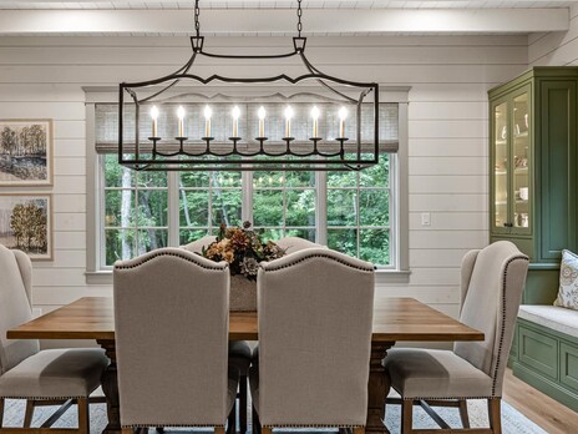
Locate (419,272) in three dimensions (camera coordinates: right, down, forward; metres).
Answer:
(1.15, 0.50, 5.29)

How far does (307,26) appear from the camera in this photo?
472cm

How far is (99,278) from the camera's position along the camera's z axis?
505 cm

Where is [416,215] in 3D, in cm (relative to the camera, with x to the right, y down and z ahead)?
(113, -1, 531)

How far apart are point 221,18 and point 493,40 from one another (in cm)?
242

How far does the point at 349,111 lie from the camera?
530cm

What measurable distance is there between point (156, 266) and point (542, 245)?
3.39 metres

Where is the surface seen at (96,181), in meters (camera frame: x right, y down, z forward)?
(-1.71, -0.32, 5.12)

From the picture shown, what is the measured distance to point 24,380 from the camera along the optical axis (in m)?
2.60

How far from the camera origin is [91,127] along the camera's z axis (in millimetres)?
5085

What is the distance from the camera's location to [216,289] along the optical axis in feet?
7.46

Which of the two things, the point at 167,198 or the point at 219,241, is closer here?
the point at 219,241

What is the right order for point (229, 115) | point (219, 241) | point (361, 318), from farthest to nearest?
point (229, 115)
point (219, 241)
point (361, 318)

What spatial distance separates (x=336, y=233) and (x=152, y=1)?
8.15 feet

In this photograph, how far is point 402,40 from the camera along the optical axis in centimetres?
527

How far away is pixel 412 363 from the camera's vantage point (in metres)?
2.85

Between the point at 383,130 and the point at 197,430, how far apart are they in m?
3.13

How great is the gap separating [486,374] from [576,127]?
264 centimetres

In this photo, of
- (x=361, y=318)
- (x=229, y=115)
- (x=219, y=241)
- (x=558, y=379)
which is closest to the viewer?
(x=361, y=318)

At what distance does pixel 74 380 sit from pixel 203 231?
271cm

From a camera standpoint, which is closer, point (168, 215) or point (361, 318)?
point (361, 318)

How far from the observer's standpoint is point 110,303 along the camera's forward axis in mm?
3321

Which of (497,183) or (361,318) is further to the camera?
(497,183)
